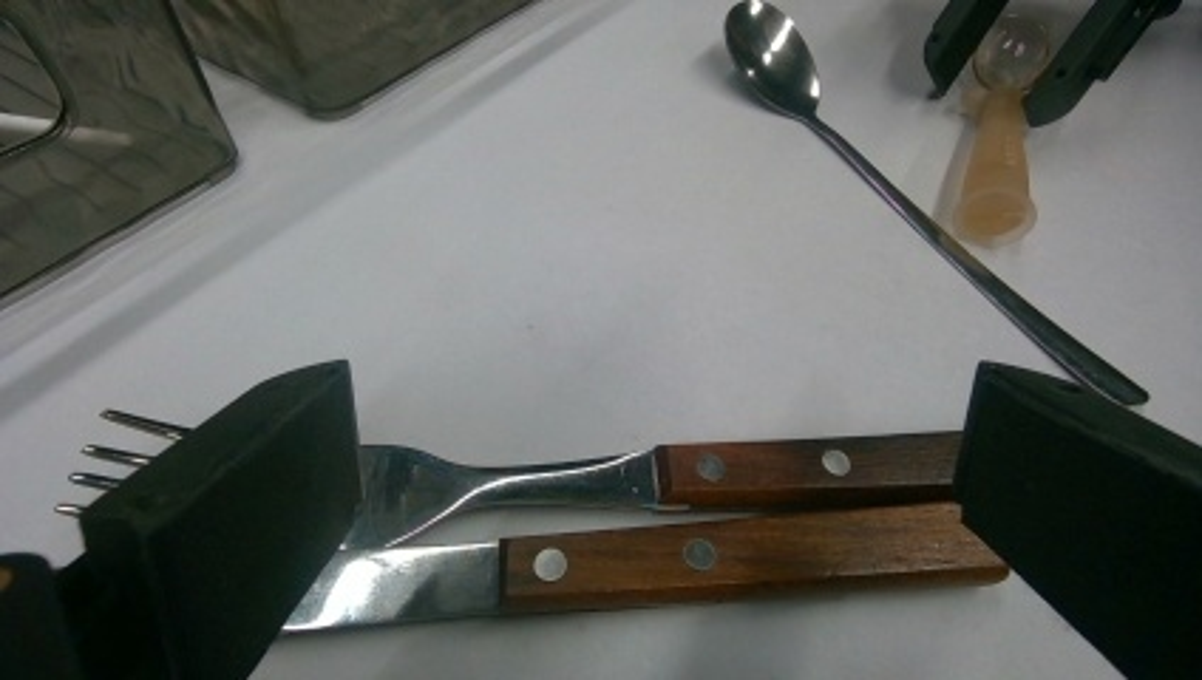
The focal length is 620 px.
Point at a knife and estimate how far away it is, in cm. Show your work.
Pixel: (761, 556)
Opposite edges: (641, 529), (646, 605)
Span in the image = sqrt((646 - 641)^2 + (605 - 529)^2) = 76 px
Actual span ≈ 1.3 cm
Distance = focal length * actual span / span in the image = 620 * 1.3 / 76 = 10.6 cm
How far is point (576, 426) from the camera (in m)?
0.14
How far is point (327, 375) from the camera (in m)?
0.08
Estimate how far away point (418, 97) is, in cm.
21.4
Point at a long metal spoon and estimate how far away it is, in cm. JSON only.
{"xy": [769, 52], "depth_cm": 22.0}
